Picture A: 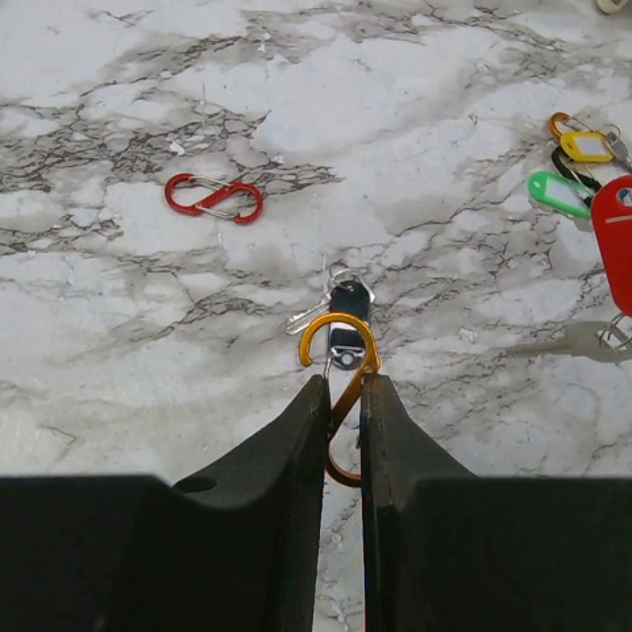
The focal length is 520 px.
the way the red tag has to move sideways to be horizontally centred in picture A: left.
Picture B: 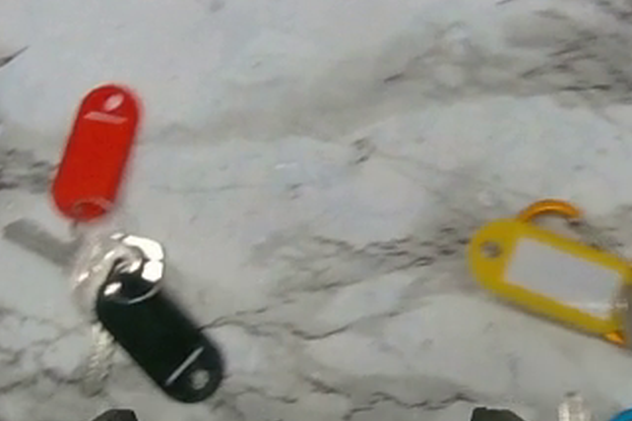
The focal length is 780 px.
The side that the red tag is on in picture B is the left.
